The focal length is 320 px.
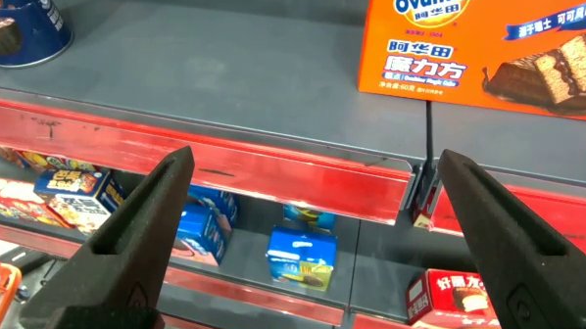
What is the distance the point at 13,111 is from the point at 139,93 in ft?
0.314

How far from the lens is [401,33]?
0.209m

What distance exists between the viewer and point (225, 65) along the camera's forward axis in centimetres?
27.0

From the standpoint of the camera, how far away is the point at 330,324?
2.109 ft

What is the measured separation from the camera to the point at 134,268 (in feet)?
0.249

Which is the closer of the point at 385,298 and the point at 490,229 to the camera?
the point at 490,229

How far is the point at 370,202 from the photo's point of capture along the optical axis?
229mm

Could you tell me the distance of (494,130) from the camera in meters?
0.228

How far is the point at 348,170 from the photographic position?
21.7 centimetres

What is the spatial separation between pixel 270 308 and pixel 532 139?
0.557m

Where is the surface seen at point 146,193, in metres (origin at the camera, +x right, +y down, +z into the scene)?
(-0.043, 0.009, 0.094)

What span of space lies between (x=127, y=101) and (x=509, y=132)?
0.928ft

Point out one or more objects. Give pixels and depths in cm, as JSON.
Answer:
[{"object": "orange box", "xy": [493, 51], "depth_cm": 20.4}]

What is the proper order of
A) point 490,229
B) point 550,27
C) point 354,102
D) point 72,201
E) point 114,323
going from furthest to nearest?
point 72,201, point 354,102, point 550,27, point 490,229, point 114,323

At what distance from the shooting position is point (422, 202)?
0.230 m

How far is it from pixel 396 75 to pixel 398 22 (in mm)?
41

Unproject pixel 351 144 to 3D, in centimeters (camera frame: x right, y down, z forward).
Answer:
(4.0, -1.4, 22.2)

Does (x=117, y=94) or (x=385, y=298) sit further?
(x=385, y=298)
